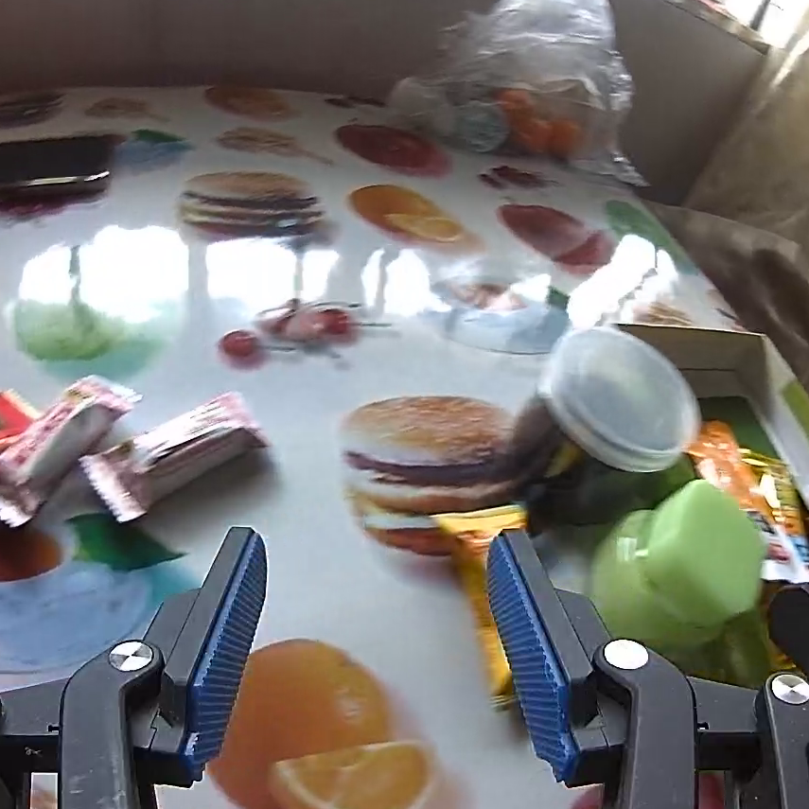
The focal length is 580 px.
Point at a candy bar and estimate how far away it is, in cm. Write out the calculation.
Position in the image: (157, 463)
Endpoints: (158, 427), (189, 482)
Size in the image = √((189 - 158)² + (482 - 427)²) = 63 px
Actual size ≈ 2.4 cm
Depth = focal length × actual size / size in the image = 580 × 2.4 / 63 = 22.1 cm
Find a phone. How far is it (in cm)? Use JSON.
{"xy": [62, 168], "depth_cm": 32.8}
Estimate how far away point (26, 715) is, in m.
0.065
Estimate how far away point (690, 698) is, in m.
0.063
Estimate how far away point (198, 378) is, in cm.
25.4
